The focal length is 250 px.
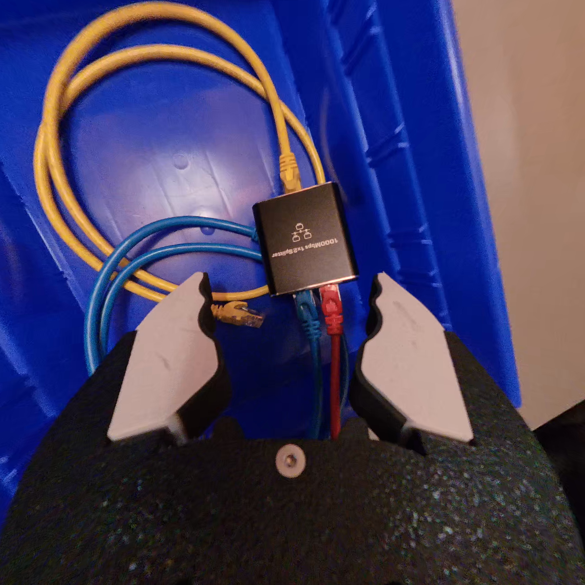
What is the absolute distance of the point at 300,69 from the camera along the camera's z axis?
15.8 cm

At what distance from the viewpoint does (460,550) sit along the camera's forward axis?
0.039 m

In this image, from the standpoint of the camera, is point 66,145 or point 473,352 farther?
point 66,145

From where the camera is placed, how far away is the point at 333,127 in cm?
15.0

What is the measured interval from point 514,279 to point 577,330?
112 millimetres

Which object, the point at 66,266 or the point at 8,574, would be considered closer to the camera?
the point at 8,574

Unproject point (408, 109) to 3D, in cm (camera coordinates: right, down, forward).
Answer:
(5.0, -8.0, 10.7)

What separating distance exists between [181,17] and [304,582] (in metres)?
0.246

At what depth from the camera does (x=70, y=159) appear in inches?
5.78

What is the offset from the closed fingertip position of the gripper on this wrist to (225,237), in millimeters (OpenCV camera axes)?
(-47, -28, 29)

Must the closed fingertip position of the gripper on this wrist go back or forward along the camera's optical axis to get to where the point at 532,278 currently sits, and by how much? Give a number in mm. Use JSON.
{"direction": "forward", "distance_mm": 99}

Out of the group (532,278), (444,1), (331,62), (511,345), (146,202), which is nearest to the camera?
(444,1)

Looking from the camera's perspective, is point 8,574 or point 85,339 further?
point 85,339

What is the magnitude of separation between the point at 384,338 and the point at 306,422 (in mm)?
124

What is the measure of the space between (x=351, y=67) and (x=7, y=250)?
0.645 ft

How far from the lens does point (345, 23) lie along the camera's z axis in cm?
11.8

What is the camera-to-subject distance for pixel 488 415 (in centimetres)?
6.1

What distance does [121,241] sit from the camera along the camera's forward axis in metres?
0.158

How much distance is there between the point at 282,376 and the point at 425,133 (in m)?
0.175

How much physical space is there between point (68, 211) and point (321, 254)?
0.511 feet

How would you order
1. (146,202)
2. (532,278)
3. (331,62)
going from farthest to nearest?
(532,278), (146,202), (331,62)

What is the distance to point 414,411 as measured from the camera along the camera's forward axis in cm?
6.2

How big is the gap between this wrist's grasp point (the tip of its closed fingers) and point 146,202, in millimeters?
106

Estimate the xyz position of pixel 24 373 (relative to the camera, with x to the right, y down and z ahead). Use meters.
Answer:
(-0.122, 0.037, 0.112)

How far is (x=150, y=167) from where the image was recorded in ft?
0.515

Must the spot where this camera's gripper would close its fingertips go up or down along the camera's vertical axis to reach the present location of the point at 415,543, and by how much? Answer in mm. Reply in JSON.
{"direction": "down", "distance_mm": 51}

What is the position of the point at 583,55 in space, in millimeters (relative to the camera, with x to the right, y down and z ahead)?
(263, -215, 222)
